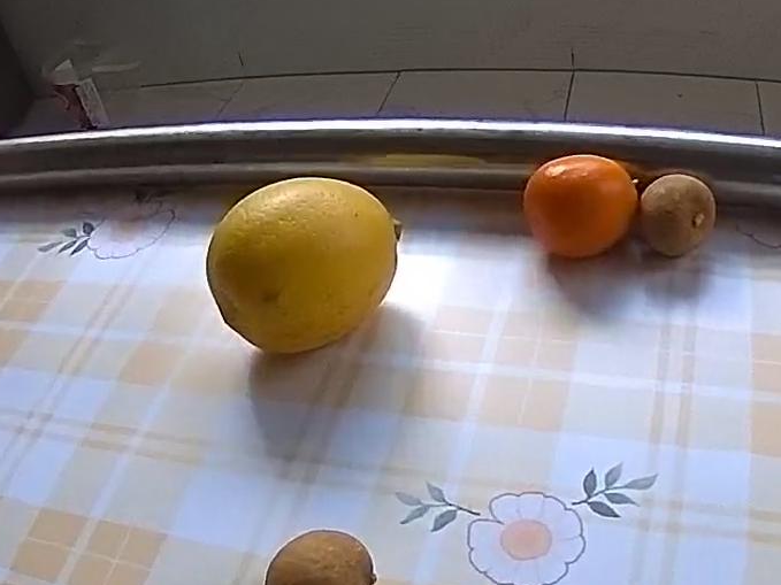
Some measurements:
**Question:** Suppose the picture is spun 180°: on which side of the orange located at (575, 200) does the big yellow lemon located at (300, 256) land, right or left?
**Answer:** right

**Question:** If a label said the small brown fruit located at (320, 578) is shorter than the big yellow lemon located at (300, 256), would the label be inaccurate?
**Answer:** no

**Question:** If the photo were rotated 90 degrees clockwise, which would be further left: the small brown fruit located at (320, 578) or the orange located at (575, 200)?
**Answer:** the small brown fruit

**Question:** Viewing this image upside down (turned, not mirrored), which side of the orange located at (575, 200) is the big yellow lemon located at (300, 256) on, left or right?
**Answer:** right

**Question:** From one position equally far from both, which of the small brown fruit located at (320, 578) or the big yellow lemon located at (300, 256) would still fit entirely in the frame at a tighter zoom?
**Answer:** the small brown fruit

